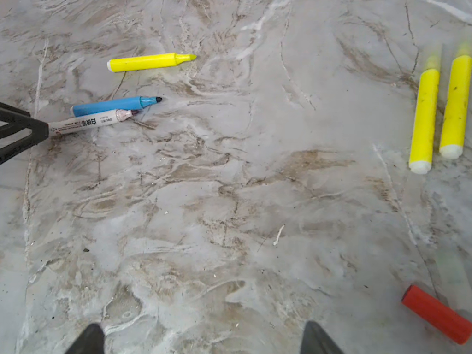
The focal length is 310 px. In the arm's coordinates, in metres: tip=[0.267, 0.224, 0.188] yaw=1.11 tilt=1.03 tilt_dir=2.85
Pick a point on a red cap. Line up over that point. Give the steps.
Red cap: at (438, 315)
Going straight down, the gripper lands at: (260, 352)
Error right in the picture ≈ 0.122 m
Error up in the picture ≈ 0.018 m
Picture right, in the arm's axes = (cos(yaw), sin(yaw)) = (cos(1.11), sin(1.11)) = (0.445, 0.896)
Picture up, in the arm's axes = (-sin(yaw), cos(yaw)) = (-0.896, 0.445)
Move = error right × picture right + error up × picture up = 0.122 × (0.445, 0.896) + 0.018 × (-0.896, 0.445) = (0.038, 0.117) m
New position = tip + move = (0.267, 0.224) + (0.038, 0.117) = (0.305, 0.341) m
Distance to move = √(0.038² + 0.117²) = 0.123 m
Lined up to begin with (within 0.02 m)? 0.123 ≥ 0.02, so no
